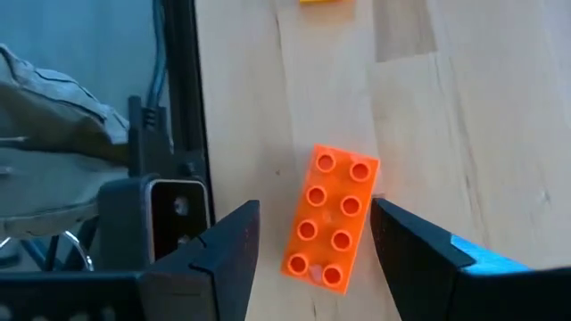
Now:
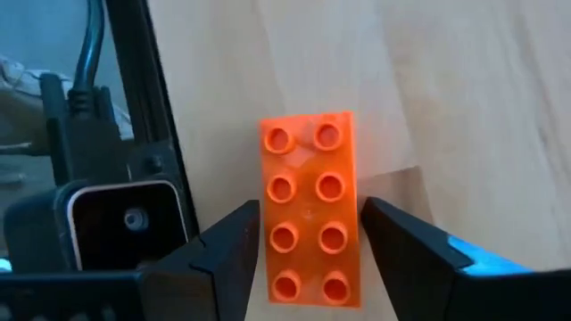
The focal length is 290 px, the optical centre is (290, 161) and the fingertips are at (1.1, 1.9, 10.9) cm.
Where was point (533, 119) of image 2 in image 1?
[462, 170]
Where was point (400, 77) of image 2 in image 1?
[378, 127]
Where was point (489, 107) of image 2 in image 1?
[434, 157]
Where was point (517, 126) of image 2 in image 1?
[452, 173]
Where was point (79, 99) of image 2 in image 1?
[148, 115]
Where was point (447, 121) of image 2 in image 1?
[406, 163]
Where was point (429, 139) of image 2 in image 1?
[393, 174]
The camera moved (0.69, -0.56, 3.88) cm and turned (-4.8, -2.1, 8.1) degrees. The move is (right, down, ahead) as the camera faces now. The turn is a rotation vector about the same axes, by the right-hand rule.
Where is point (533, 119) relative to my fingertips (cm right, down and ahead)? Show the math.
Match in image 1: (462, 170)
Lens distortion: small
Without the rotation = (462, 170) rotated by (4.8, 2.1, -8.1) degrees = (475, 120)
Parallax in x = 475 - 533 = -58 px
Pixels from centre = 475 - 290 = 185 px
Depth = (focal length × move right - pixels from centre × move ahead) / parallax = (290 × 0.69 - 185 × 3.88) / (-58) = (200.1 - 717.8) / (-58) = -517.7 / (-58) = 8.9 cm
Right of the camera = (x - centre x) × depth / focal length = (533 - 290) × 8.9 / 290 = 7.5 cm
Down from the camera = (y - centre y) × depth / focal length = (119 - 161) × 8.9 / 290 = -1.3 cm
From the fingertips = (right, down, depth) - fingertips = (7.5, -1.3, 8.9) - (1.1, 1.9, 10.9) = (6.4, -3.2, -2.0) cm
Between the fingers? no
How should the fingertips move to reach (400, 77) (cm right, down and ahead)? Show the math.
Match in image 1: (378, 127)
Lens distortion: small
Without the rotation = (378, 127) rotated by (4.8, 2.1, -8.1) degrees = (384, 88)
Parallax in x = 384 - 400 = -16 px
Pixels from centre = 384 - 290 = 94 px
Depth = (focal length × move right - pixels from centre × move ahead) / parallax = (290 × 0.69 - 94 × 3.88) / (-16) = (200.1 - 364.72) / (-16) = -164.62 / (-16) = 10.3 cm
Right of the camera = (x - centre x) × depth / focal length = (400 - 290) × 10.3 / 290 = 3.9 cm
Down from the camera = (y - centre y) × depth / focal length = (77 - 161) × 10.3 / 290 = -3.0 cm
From the fingertips = (right, down, depth) - fingertips = (3.9, -3.0, 10.3) - (1.1, 1.9, 10.9) = (2.8, -4.9, -0.6) cm
Between the fingers? no
